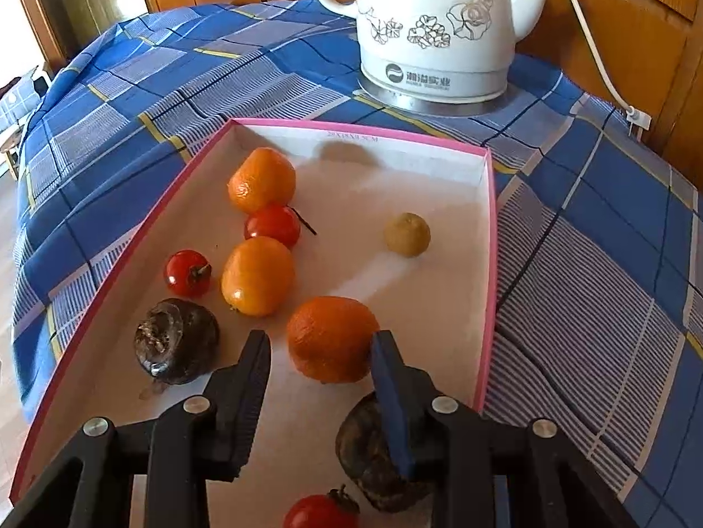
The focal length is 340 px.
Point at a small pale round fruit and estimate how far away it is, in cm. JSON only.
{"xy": [405, 234], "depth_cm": 17.3}
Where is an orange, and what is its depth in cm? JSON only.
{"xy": [331, 330], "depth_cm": 12.7}
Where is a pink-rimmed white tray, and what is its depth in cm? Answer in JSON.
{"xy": [359, 177], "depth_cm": 22.6}
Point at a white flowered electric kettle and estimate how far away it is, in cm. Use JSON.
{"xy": [440, 12], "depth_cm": 20.0}
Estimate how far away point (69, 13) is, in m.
2.303
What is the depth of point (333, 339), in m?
0.126
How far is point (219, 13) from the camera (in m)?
0.565
